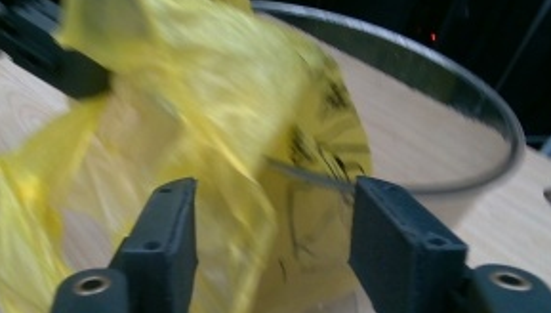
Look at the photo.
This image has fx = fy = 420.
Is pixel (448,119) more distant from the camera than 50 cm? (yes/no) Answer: No.
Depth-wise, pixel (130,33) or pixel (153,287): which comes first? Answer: pixel (153,287)
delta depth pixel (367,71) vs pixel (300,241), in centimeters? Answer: 11.2
